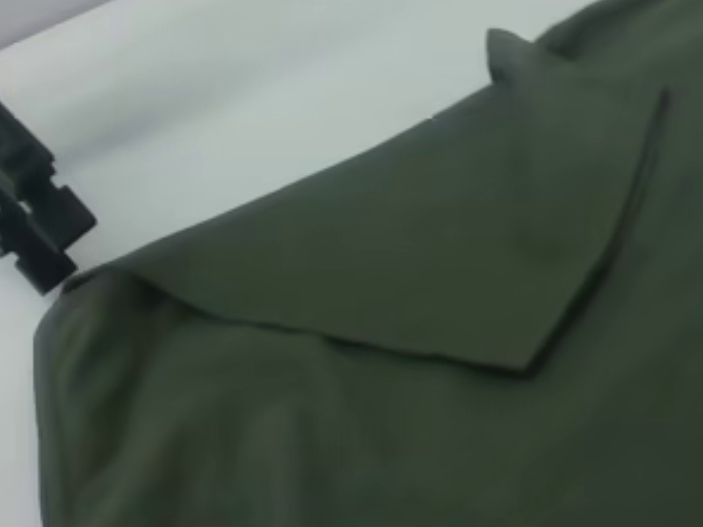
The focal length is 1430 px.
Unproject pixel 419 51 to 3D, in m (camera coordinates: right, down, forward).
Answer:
(0.034, -0.106, 0.718)

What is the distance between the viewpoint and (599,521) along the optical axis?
0.397 m

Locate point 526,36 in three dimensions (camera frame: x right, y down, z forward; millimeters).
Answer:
(84, -109, 695)

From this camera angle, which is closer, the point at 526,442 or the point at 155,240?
the point at 526,442

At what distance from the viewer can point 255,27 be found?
31.81 inches

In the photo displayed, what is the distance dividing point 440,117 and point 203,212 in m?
0.114

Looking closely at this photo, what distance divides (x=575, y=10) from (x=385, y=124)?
11.9cm

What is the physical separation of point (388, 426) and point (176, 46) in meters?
0.420

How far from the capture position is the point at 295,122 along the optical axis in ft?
2.264

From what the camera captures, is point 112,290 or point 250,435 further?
point 112,290

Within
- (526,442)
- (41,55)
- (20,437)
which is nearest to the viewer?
(526,442)

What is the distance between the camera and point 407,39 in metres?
0.733

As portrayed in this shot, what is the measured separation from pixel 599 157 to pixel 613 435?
165 mm

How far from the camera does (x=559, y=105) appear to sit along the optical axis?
0.604 meters

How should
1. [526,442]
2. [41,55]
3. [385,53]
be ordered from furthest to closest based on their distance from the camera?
1. [41,55]
2. [385,53]
3. [526,442]

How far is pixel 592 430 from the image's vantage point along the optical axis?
429 mm

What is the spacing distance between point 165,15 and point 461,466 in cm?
50.8

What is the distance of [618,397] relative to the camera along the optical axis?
1.439 feet

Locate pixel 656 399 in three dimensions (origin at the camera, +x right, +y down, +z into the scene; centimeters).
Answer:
(9.0, 4.0, 43.3)

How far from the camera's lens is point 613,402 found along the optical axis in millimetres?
437

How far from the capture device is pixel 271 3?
2.733 feet

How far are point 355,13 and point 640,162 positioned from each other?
0.909ft
